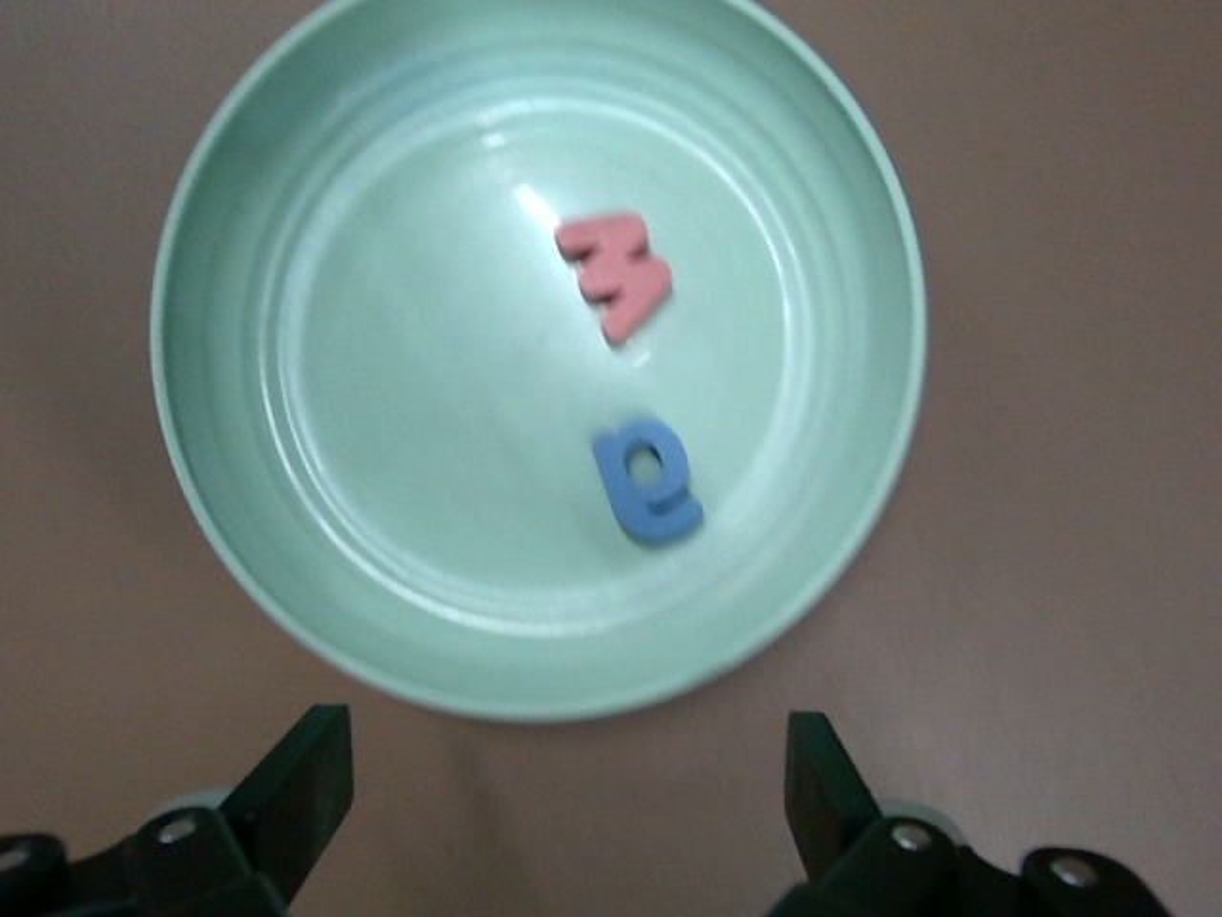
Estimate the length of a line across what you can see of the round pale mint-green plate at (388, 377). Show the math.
True span ≈ 19.7 cm
Edges: (153, 360), (921, 360)
Apparent span = 921 - 153 = 768 px
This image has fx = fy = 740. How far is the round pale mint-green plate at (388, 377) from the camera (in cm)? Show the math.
Distance = focal length × true span / apparent span = 740 × 19.7 / 768 = 19.0 cm
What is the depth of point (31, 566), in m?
0.221
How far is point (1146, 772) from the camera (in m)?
0.204
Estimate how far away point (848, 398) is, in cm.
19.6
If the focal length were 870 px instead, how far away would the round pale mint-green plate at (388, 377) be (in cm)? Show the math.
Distance = focal length × true span / apparent span = 870 × 19.7 / 768 = 22.3 cm
